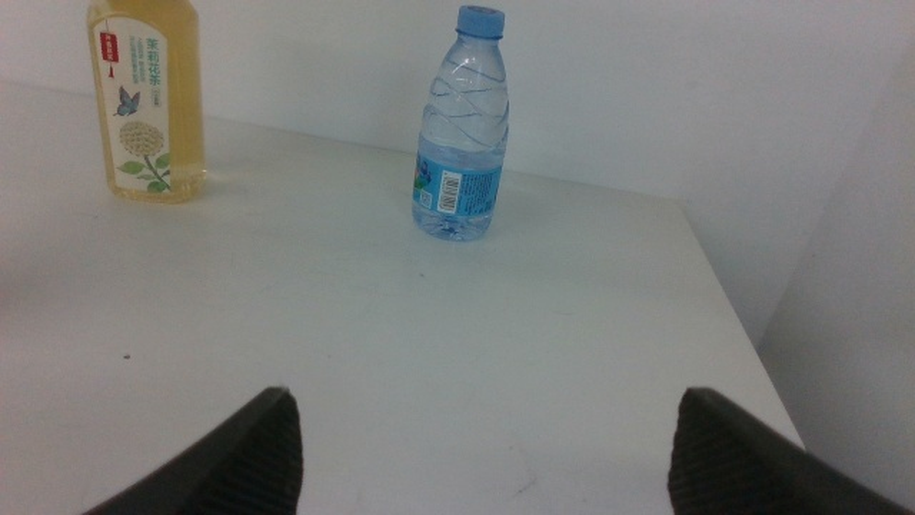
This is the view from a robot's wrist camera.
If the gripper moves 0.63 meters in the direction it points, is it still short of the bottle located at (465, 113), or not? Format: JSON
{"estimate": false}
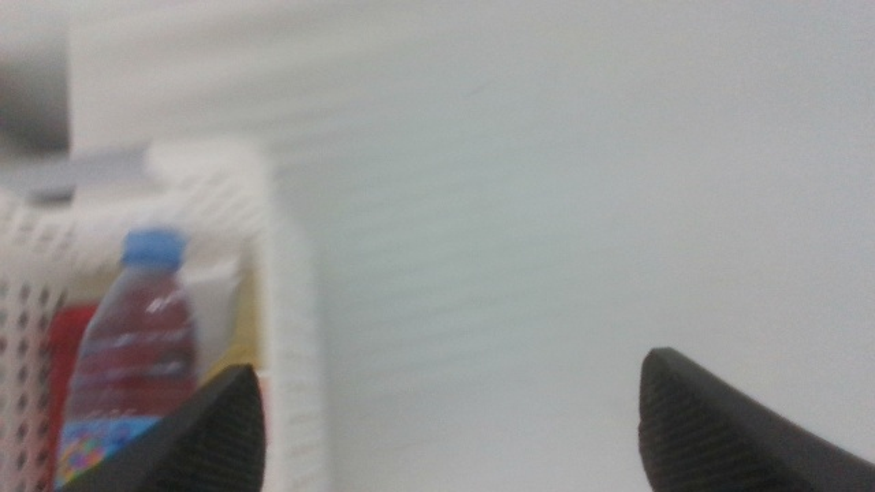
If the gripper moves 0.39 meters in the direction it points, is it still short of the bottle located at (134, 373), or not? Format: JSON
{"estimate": false}
